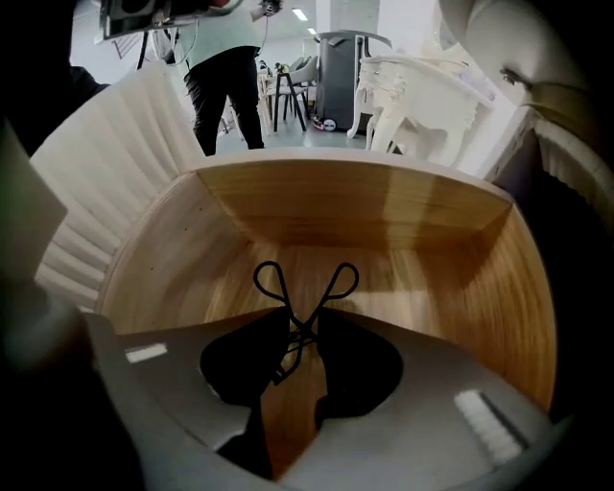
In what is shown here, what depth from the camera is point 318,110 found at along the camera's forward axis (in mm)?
1221

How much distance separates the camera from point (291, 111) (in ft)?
5.664

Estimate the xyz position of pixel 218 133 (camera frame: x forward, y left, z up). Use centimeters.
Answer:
(163.2, 130.5, 160.2)

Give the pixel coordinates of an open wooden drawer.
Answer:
[385,221]

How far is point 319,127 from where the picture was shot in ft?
4.331

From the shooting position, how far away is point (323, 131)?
1.341m

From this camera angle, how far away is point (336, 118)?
47.84 inches

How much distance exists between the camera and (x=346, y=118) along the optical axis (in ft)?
3.916

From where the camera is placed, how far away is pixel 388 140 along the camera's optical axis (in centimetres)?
48.0

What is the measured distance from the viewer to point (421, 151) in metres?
0.629
